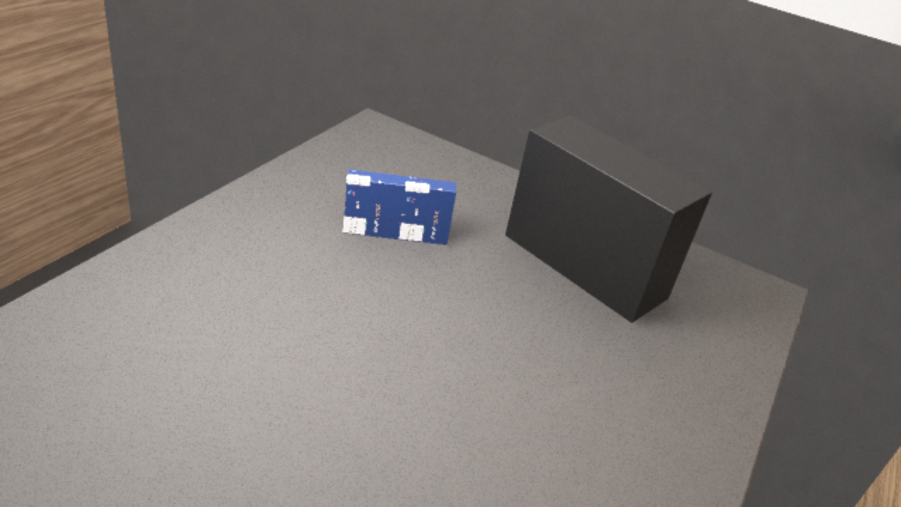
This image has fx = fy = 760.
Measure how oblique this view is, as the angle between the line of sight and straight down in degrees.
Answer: approx. 54°
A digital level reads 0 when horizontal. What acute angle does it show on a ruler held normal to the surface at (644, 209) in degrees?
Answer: approx. 0°
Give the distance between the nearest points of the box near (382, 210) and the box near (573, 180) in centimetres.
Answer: approx. 8.7 cm
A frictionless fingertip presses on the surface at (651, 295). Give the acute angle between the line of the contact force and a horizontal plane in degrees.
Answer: approx. 0°
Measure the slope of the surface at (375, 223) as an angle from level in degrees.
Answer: approx. 90°
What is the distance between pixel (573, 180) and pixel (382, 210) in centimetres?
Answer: approx. 26.0 cm
